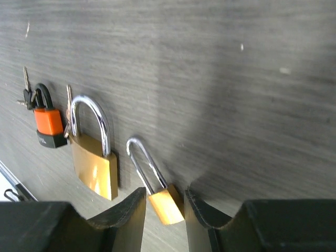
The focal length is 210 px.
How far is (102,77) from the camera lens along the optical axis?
0.17m

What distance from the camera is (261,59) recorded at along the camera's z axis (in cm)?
8.8

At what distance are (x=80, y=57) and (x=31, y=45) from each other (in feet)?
0.34

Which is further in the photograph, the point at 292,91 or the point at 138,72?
the point at 138,72

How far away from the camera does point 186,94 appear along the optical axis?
125 millimetres

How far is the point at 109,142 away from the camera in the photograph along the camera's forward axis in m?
0.20

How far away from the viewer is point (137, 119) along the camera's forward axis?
0.563 feet

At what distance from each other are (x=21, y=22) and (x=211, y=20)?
0.23 meters

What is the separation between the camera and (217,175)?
14.3 cm

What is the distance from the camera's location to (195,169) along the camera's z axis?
156 millimetres

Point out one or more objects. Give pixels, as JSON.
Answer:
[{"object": "tiny brass padlock", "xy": [164, 205]}]

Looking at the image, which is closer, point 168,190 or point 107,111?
point 168,190

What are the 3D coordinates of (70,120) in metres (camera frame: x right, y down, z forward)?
(-0.107, -0.006, 0.222)

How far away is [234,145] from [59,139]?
8.24 inches

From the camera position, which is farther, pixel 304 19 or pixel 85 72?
pixel 85 72

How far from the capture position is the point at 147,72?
0.449ft

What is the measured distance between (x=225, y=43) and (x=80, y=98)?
0.14 meters

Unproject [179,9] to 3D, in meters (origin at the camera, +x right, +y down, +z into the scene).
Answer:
(0.005, -0.057, 0.100)
